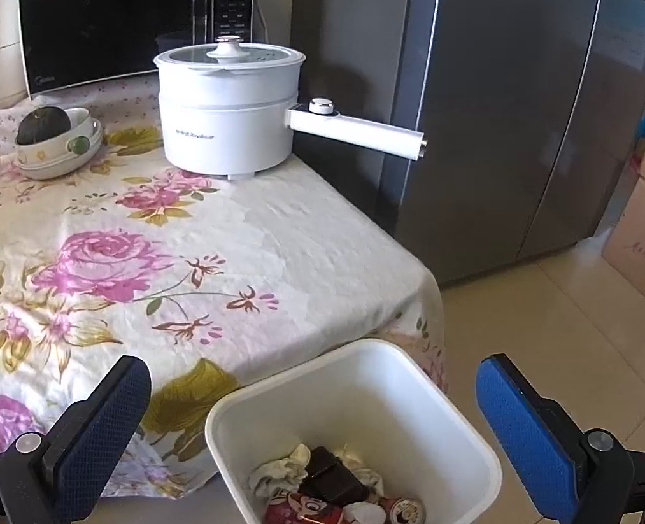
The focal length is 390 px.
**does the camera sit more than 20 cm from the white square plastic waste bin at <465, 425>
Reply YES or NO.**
YES

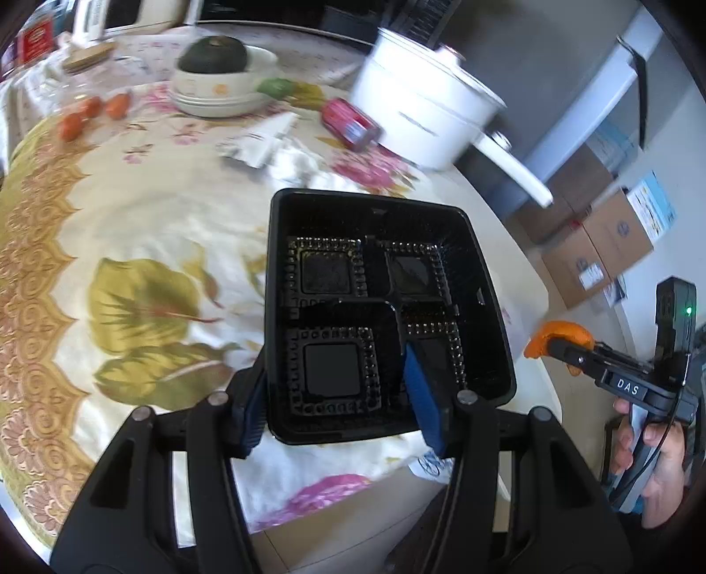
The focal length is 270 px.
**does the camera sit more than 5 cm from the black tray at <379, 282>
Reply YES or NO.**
YES

